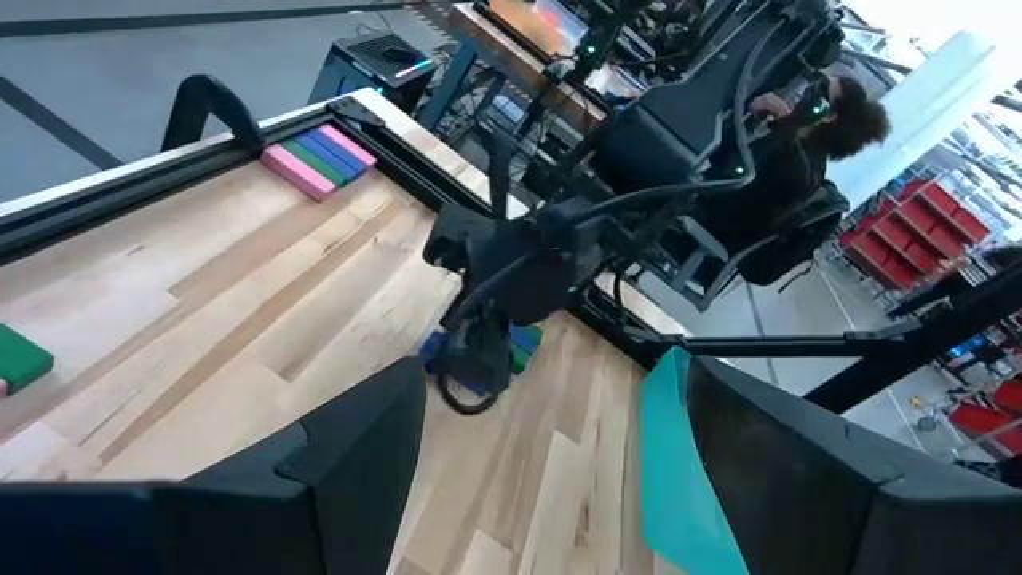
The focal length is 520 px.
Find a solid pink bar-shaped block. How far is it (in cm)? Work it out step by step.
Pixel: (278, 158)
Endpoints: (266, 151), (330, 196)
Span in pixels = sqrt((330 - 266)^2 + (196 - 151)^2) = 78 px
Real span ≈ 7.8 cm
Depth = focal length * real span / span in pixels = 520 * 7.8 / 78 = 52.0 cm
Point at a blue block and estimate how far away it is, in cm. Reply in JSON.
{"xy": [307, 142], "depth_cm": 58.1}
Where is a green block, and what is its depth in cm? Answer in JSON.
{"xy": [26, 360], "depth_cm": 28.7}
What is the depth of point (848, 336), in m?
0.625
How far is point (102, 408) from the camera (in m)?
0.306
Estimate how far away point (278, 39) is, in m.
2.521
